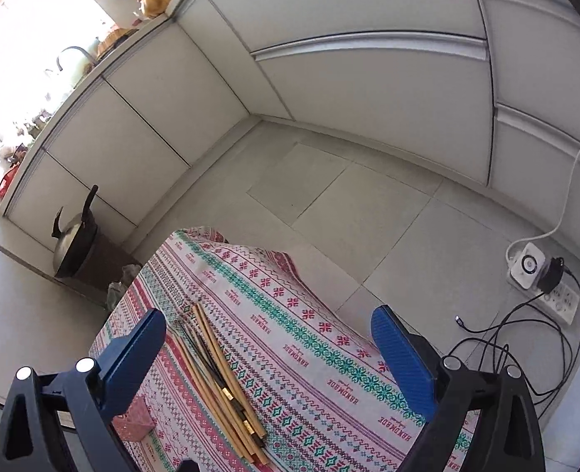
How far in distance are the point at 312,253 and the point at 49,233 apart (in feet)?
3.916

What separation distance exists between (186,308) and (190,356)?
3.37 inches

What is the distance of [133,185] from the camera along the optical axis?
1.004 meters

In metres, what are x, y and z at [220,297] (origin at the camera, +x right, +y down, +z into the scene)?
(-0.106, 0.095, 0.378)

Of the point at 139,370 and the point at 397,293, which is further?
the point at 397,293

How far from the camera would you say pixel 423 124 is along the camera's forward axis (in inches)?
18.35

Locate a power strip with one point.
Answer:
[565, 305]

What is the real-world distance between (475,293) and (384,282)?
21.1cm

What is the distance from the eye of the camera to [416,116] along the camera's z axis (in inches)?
18.16

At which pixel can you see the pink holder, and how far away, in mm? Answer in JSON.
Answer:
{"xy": [134, 419], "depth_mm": 264}

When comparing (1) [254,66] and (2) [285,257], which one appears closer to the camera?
(2) [285,257]

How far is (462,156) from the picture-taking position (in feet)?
1.442

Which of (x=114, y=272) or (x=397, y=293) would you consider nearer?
(x=397, y=293)

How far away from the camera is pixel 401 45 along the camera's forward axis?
1.081 feet

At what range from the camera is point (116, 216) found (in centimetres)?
101.0

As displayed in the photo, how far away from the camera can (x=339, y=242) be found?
64.7 cm

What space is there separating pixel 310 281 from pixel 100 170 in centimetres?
99.5

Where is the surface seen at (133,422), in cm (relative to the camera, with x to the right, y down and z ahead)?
(-23.2, 28.7, 25.7)

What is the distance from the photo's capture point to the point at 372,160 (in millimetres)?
744
